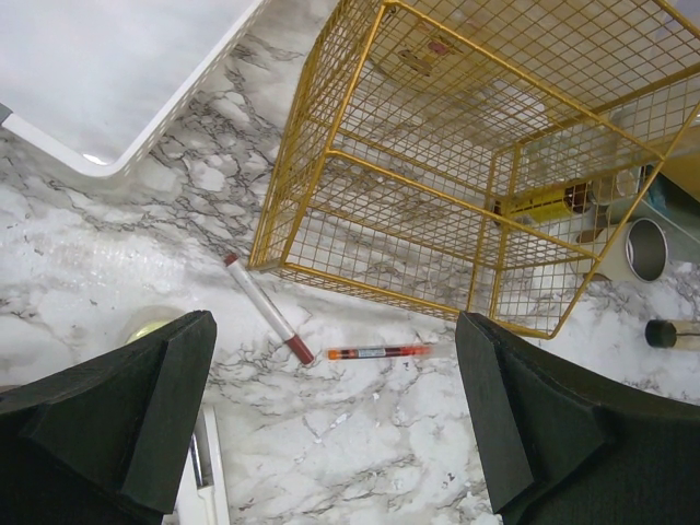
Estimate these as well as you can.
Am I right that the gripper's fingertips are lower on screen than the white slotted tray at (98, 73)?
yes
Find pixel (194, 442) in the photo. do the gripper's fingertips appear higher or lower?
higher
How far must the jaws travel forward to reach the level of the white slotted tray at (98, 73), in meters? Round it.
0.27
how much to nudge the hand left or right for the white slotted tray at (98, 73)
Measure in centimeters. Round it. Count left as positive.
20
